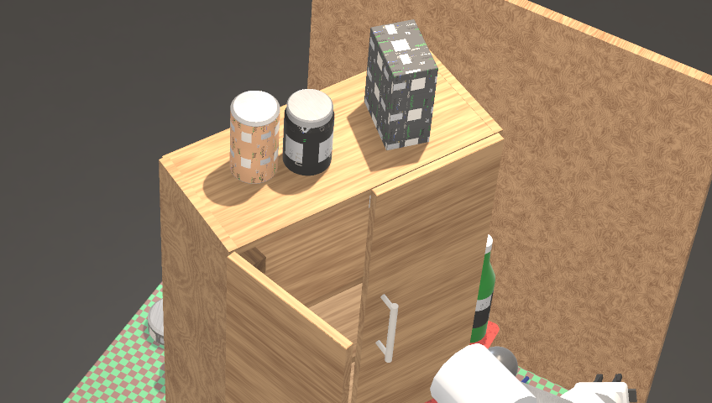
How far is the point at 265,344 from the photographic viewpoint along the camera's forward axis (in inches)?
102.75

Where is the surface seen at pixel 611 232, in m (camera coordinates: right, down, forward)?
(0.451, 0.056, 3.411)

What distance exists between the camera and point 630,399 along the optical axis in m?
2.994

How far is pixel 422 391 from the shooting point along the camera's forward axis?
10.172ft

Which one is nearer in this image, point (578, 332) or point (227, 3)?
point (578, 332)

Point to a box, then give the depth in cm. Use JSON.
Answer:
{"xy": [400, 84], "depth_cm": 259.8}

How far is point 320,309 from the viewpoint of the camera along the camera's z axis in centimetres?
298.7

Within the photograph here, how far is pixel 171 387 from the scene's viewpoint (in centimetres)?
302.6

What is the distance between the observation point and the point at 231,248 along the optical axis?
255.8 centimetres

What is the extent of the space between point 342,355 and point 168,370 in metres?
0.602

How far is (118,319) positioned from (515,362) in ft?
4.028

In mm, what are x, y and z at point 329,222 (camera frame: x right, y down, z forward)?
(-39, 32, 2851)

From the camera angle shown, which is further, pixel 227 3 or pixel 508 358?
pixel 227 3

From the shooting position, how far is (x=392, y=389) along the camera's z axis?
303.7 centimetres

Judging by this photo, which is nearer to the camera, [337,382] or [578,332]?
[337,382]

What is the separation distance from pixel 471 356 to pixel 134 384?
62.5cm

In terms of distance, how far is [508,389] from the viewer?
275.8 cm

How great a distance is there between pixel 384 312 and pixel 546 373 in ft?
3.230

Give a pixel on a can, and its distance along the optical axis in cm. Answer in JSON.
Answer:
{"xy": [254, 136], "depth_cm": 256.1}
